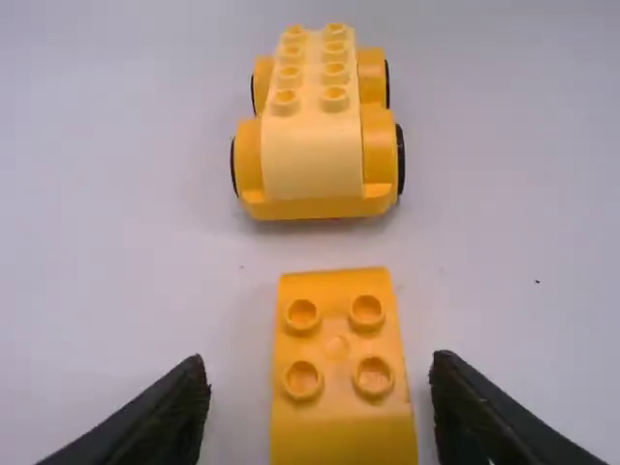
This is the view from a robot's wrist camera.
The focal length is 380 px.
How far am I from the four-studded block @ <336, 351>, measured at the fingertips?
About 0.4 inches.
